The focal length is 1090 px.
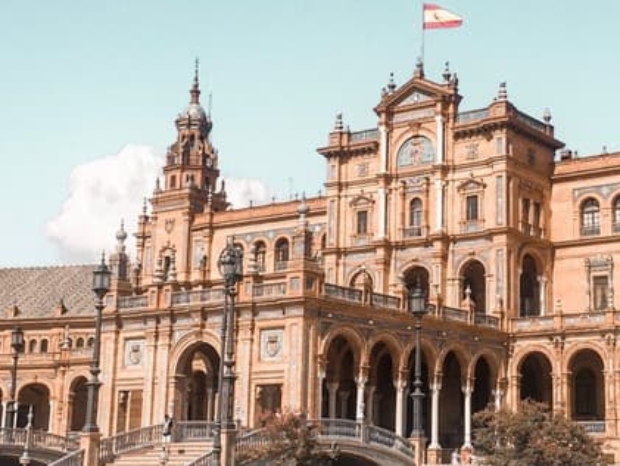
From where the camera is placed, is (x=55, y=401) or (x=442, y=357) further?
(x=55, y=401)

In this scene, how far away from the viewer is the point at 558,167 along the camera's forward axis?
61.5 metres

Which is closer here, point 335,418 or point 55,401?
point 335,418

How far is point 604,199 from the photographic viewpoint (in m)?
59.4

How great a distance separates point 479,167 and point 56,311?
36.9 meters

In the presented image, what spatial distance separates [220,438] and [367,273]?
2872 centimetres

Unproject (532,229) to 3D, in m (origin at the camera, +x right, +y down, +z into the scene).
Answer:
(12.22, -0.20, 59.02)

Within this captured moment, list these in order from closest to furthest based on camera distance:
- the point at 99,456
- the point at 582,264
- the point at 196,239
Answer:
the point at 99,456 → the point at 582,264 → the point at 196,239

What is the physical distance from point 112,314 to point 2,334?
3359 centimetres

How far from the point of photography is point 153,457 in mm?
40472

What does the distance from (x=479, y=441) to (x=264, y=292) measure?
12172mm

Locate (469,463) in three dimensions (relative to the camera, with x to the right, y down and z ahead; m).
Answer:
(5.75, 8.35, 39.01)

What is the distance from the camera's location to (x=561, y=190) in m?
61.1

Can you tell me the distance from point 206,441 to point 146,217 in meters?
35.2

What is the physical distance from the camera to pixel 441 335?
51529 mm

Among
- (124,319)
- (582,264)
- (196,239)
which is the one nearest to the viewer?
(124,319)

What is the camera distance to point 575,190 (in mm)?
60602

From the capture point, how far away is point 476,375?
5830cm

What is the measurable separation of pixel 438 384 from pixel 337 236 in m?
14.2

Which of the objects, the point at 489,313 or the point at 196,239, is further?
the point at 196,239

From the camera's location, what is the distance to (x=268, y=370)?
1767 inches

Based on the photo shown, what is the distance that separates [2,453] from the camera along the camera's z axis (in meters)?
46.4

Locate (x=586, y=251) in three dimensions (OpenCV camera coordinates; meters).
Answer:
(15.38, 1.03, 59.33)
